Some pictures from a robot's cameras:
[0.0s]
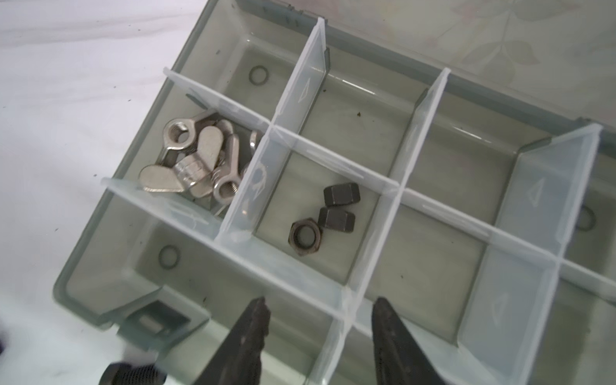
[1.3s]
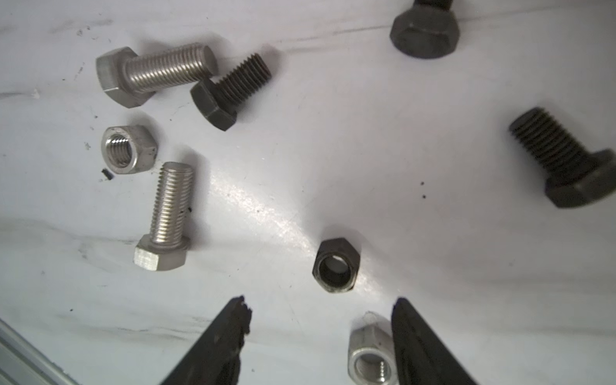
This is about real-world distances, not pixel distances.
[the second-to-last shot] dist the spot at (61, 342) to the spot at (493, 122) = 32 centimeters
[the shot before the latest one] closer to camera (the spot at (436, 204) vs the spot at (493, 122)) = the spot at (436, 204)
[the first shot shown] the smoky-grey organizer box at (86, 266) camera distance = 16 centimeters
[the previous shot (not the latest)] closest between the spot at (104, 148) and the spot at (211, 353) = the spot at (211, 353)
